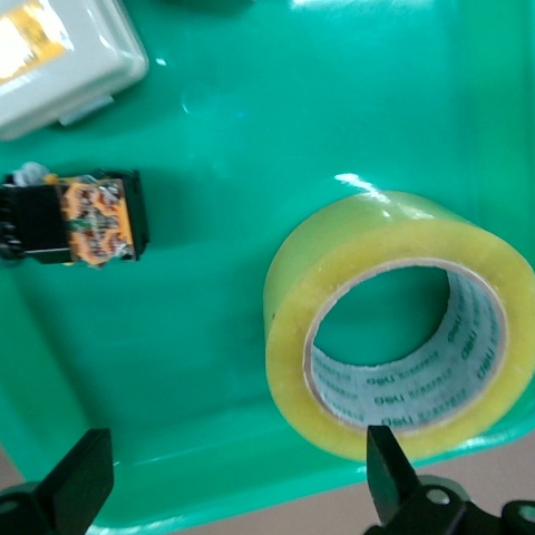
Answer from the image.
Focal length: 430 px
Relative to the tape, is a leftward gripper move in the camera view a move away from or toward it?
away from

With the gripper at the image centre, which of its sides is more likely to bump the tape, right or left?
right

